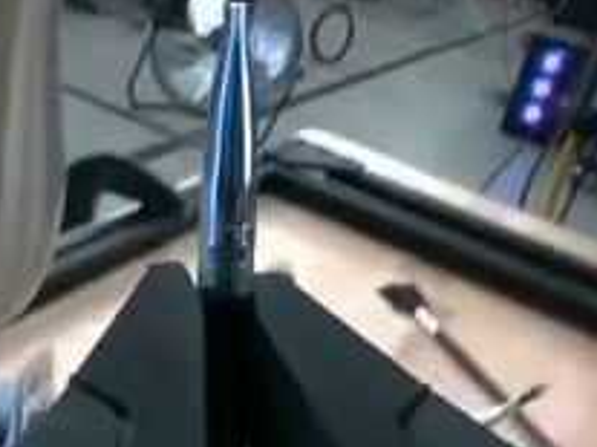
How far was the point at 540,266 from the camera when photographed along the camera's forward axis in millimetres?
636

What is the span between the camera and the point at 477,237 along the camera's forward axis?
65.1 centimetres

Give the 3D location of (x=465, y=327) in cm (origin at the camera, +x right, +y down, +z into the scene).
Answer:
(9.2, 5.8, 55.9)

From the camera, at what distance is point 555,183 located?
4.005 feet

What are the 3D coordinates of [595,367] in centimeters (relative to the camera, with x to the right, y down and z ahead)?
(16.2, 7.9, 56.1)

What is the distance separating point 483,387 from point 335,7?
454.2 cm

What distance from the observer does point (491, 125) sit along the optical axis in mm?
4342

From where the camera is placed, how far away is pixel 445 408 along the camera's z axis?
0.08 metres

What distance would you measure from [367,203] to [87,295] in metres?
0.25

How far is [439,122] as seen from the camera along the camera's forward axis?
13.647ft

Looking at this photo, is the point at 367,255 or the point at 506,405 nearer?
the point at 506,405

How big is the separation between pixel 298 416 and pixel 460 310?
513 millimetres

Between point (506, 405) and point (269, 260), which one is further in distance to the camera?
point (269, 260)

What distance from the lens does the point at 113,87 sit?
3409 mm

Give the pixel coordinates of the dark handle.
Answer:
[223,379]

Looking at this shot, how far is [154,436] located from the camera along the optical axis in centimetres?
6.8
